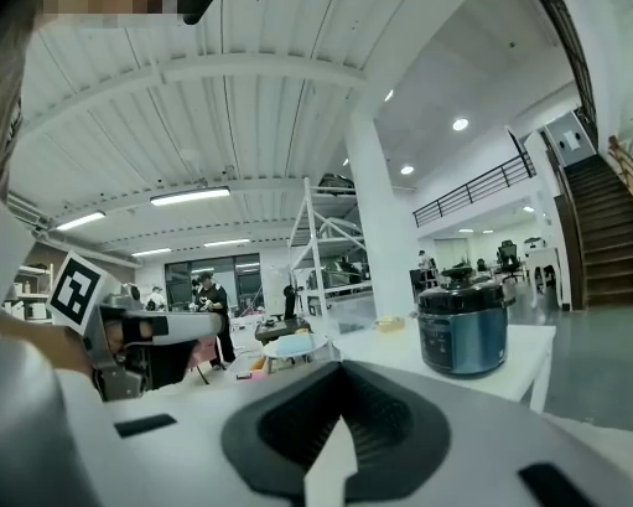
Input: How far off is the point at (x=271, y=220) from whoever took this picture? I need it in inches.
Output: 190.0 in.
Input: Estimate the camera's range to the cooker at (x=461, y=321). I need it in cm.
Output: 33.8 cm.
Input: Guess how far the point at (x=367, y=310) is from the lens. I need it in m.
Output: 1.641 m.
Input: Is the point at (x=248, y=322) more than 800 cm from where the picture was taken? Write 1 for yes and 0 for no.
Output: 0
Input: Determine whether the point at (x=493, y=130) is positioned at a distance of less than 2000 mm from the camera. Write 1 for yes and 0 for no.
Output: 0
